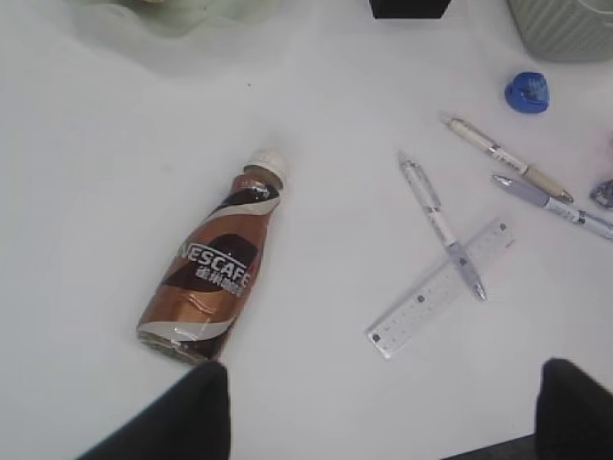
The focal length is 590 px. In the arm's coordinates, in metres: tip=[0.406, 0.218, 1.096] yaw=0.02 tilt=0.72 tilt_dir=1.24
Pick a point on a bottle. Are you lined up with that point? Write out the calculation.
Bottle: at (193, 311)
Going straight down, the gripper lands at: (243, 423)
Error right in the image ≈ -0.042 m
Error up in the image ≈ 0.068 m
Image right, in the arm's axes = (cos(yaw), sin(yaw)) = (cos(0.02), sin(0.02)) = (1.000, 0.020)
Image up, in the arm's axes = (-sin(yaw), cos(yaw)) = (-0.020, 1.000)
Move = error right × image right + error up × image up = -0.042 × (1.000, 0.020) + 0.068 × (-0.020, 1.000) = (-0.043, 0.067) m
New position = tip + move = (0.406, 0.218) + (-0.043, 0.067) = (0.363, 0.285) m
Distance to move = √((-0.043)² + 0.067²) = 0.080 m
Lined up (within 0.02 m)? 0.080 ≥ 0.02, so no
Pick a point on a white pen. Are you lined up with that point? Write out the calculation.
White pen: at (412, 169)
Going straight down, the gripper lands at: (243, 423)
Error right in the image ≈ 0.129 m
Error up in the image ≈ 0.213 m
Image right, in the arm's axes = (cos(yaw), sin(yaw)) = (cos(0.02), sin(0.02)) = (1.000, 0.020)
Image up, in the arm's axes = (-sin(yaw), cos(yaw)) = (-0.020, 1.000)
Move = error right × image right + error up × image up = 0.129 × (1.000, 0.020) + 0.213 × (-0.020, 1.000) = (0.125, 0.216) m
New position = tip + move = (0.406, 0.218) + (0.125, 0.216) = (0.531, 0.434) m
Distance to move = √(0.125² + 0.216²) = 0.250 m
Lined up (within 0.02 m)? 0.250 ≥ 0.02, so no
